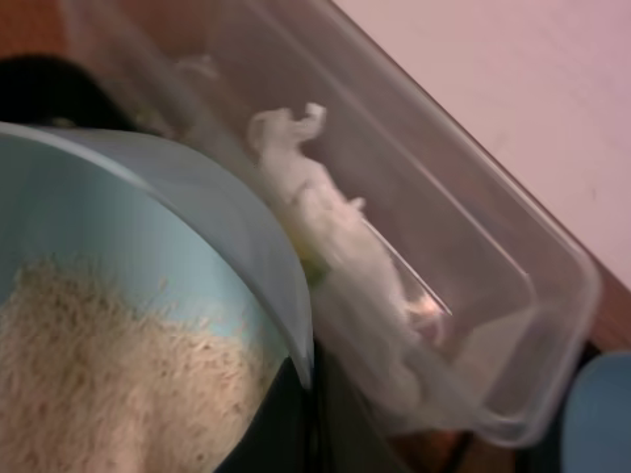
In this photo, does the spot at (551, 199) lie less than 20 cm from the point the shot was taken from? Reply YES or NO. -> NO
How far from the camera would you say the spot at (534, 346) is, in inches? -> It's roughly 8.4 in from the lens.
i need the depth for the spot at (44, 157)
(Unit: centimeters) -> It's 10.7 cm away.
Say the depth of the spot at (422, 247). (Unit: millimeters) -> About 291 mm from the camera.
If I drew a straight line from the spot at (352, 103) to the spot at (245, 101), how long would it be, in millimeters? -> I'd say 93 mm.
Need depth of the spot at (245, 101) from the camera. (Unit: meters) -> About 0.321 m.
